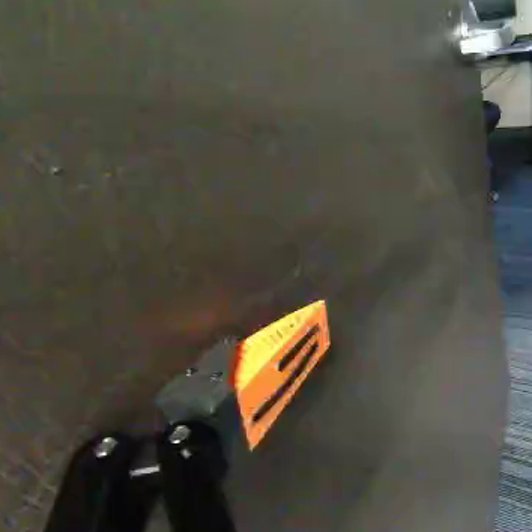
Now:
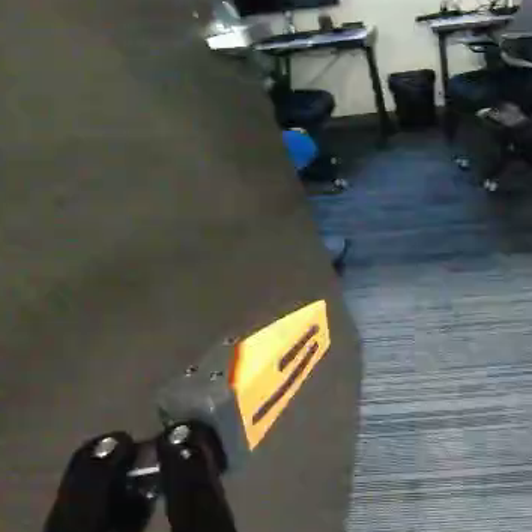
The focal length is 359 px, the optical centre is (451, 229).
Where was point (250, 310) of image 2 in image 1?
[449, 359]
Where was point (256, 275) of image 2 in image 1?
[457, 316]
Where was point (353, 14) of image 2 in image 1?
[527, 25]
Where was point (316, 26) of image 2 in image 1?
hidden
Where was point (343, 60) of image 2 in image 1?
[509, 72]
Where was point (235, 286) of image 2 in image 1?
[442, 331]
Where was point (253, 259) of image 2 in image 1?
[457, 296]
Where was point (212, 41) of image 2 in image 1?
[464, 44]
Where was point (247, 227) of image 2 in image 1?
[457, 258]
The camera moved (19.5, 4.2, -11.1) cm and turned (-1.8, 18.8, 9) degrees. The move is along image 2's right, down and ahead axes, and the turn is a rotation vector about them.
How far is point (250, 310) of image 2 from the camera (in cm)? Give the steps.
Match in image 1: (449, 359)
Lens distortion: small
Corrected for the turn = (449, 359) rotated by (1.8, -18.8, -9) degrees = (349, 360)
Shift in x = 349 − 250 = 99 px
Pixels from centre = 349 − 451 = -102 px
Depth = (focal length × move right − pixels from centre × move ahead) ÷ shift = (359 × 19.5 − (-102) × (-11.1)) ÷ 99 = (7000.5 − 1132.2) ÷ 99 = 5868.3 ÷ 99 = 59.3 cm
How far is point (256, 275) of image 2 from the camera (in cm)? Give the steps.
Match in image 1: (457, 316)
Lens distortion: small
Corrected for the turn = (457, 316) rotated by (1.8, -18.8, -9) degrees = (350, 315)
Shift in x = 350 − 256 = 94 px
Pixels from centre = 350 − 451 = -101 px
Depth = (focal length × move right − pixels from centre × move ahead) ÷ shift = (359 × 19.5 − (-101) × (-11.1)) ÷ 94 = (7000.5 − 1121.1) ÷ 94 = 5879.4 ÷ 94 = 62.5 cm
